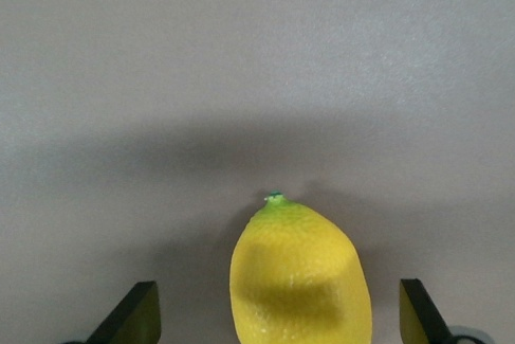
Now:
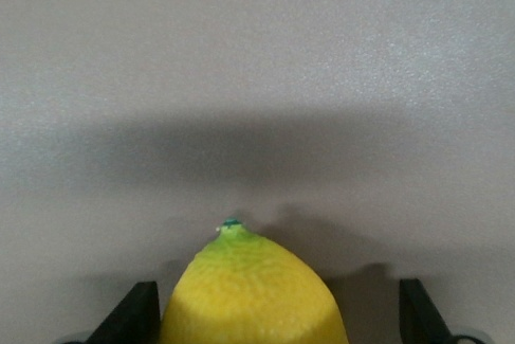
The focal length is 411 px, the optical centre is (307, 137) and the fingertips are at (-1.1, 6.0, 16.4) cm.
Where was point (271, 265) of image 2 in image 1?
[309, 221]
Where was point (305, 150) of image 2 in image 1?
[320, 140]
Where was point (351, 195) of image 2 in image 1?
[360, 172]
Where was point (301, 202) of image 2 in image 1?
[322, 179]
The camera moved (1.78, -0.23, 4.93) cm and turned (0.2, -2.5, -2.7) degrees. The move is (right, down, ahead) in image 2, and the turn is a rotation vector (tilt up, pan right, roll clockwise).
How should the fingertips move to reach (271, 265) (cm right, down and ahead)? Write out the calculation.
In image 1: (309, 221)
Lens distortion: small
Without the rotation = (309, 221) rotated by (-0.2, 2.5, 2.7) degrees = (323, 223)
Shift in x = 323 - 271 = 52 px
Pixels from centre = 323 - 307 = 16 px
Depth = (focal length × move right - pixels from centre × move ahead) / shift = (411 × 1.78 - 16 × 4.93) / 52 = (731.58 - 78.88) / 52 = 652.7 / 52 = 12.6 cm
Right of the camera = (x - centre x) × depth / focal length = (271 - 307) × 12.6 / 411 = -1.1 cm
Down from the camera = (y - centre y) × depth / focal length = (265 - 137) × 12.6 / 411 = 3.9 cm
From the fingertips = (right, down, depth) - fingertips = (-1.1, 3.9, 12.6) - (-1.1, 6.0, 16.4) = (0.0, -2.1, -3.8) cm
Would closing now pinch that exact spot? no
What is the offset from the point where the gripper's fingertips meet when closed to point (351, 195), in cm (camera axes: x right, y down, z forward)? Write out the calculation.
In image 1: (360, 172)
Lens distortion: small
Without the rotation = (360, 172) rotated by (-0.2, 2.5, 2.7) degrees = (377, 177)
Shift in x = 377 - 351 = 26 px
Pixels from centre = 377 - 307 = 70 px
Depth = (focal length × move right - pixels from centre × move ahead) / shift = (411 × 1.78 - 70 × 4.93) / 26 = (731.58 - 345.1) / 26 = 386.48 / 26 = 14.9 cm
Right of the camera = (x - centre x) × depth / focal length = (351 - 307) × 14.9 / 411 = 1.6 cm
Down from the camera = (y - centre y) × depth / focal length = (195 - 137) × 14.9 / 411 = 2.1 cm
From the fingertips = (right, down, depth) - fingertips = (1.6, 2.1, 14.9) - (-1.1, 6.0, 16.4) = (2.7, -3.9, -1.5) cm
Would closing now pinch that exact spot? no
